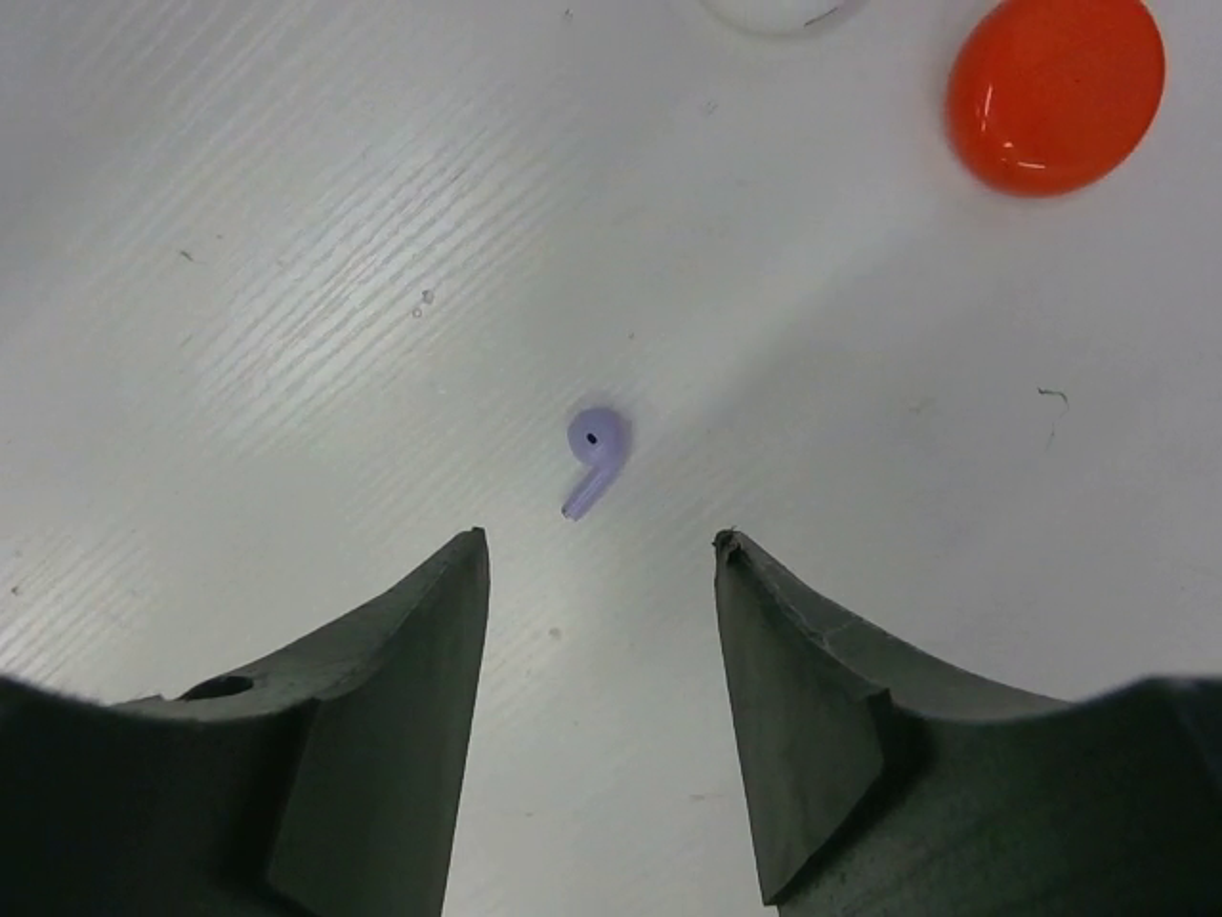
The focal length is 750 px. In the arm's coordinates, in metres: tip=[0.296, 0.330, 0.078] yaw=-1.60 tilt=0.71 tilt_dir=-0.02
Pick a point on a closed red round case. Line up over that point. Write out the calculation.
Closed red round case: at (1053, 85)
Where the gripper would land: (604, 478)
Error right in the picture ≈ 0.105 m
Error up in the picture ≈ 0.099 m
Picture right, in the arm's axes = (cos(yaw), sin(yaw)) = (cos(-1.60), sin(-1.60)) = (-0.029, -1.000)
Picture up, in the arm's axes = (-sin(yaw), cos(yaw)) = (1.000, -0.029)
Move = error right × picture right + error up × picture up = 0.105 × (-0.029, -1.000) + 0.099 × (1.000, -0.029) = (0.096, -0.108) m
Goal = tip + move = (0.296, 0.330) + (0.096, -0.108) = (0.392, 0.222) m
Length of the move = √(0.096² + (-0.108)²) = 0.144 m
Lined up already (within 0.02 m)? 0.144 ≥ 0.02, so no
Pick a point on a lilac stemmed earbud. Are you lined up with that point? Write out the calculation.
Lilac stemmed earbud: at (594, 457)
Where the gripper would land: (604, 478)
Error right in the picture ≈ -0.002 m
Error up in the picture ≈ 0.007 m
Picture right, in the arm's axes = (cos(yaw), sin(yaw)) = (cos(-1.60), sin(-1.60)) = (-0.029, -1.000)
Picture up, in the arm's axes = (-sin(yaw), cos(yaw)) = (1.000, -0.029)
Move = error right × picture right + error up × picture up = -0.002 × (-0.029, -1.000) + 0.007 × (1.000, -0.029) = (0.007, 0.002) m
Goal = tip + move = (0.296, 0.330) + (0.007, 0.002) = (0.303, 0.332) m
Length of the move = √(0.007² + 0.002²) = 0.007 m
Lined up (within 0.02 m)? 0.007 < 0.02, so yes
